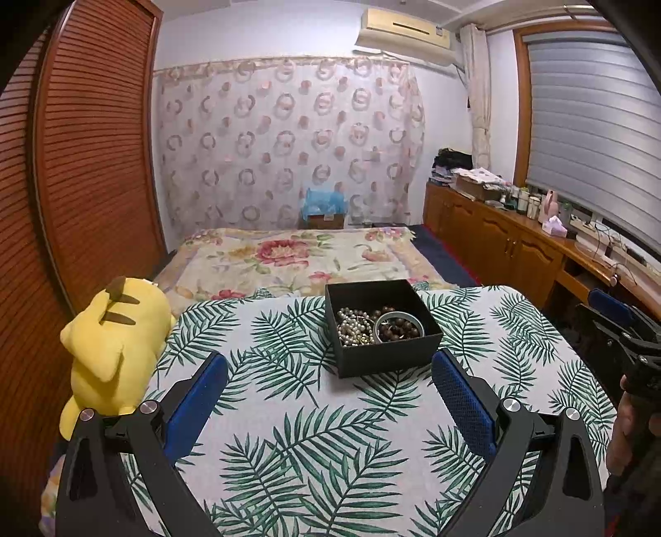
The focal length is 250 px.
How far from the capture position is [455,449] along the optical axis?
0.200 metres

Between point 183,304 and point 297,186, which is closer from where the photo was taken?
point 183,304

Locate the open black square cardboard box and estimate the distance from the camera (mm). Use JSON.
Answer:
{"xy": [388, 355], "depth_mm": 280}

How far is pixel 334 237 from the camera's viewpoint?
1401 mm

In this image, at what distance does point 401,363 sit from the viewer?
0.293 metres

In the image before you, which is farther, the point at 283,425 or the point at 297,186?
the point at 297,186

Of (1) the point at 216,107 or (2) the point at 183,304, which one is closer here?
(2) the point at 183,304

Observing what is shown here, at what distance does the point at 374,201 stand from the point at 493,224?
1.067 meters

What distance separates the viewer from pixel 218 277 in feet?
3.238

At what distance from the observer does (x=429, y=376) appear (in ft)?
0.950

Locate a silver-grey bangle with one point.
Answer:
[399,326]

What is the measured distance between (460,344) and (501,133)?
2.171 meters

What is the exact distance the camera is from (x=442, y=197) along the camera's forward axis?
196.3 cm

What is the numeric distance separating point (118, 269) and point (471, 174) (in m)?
2.200

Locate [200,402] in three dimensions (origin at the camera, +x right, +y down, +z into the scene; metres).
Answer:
(-0.049, 0.046, 0.079)

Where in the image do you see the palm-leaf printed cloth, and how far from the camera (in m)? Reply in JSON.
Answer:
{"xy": [289, 434], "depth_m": 0.225}

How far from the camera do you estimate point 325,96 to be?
5.436ft

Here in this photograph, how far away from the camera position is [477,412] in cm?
6.6

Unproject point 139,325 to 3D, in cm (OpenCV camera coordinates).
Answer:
(-46.1, 10.7, 48.2)

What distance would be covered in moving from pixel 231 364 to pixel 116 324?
387 mm
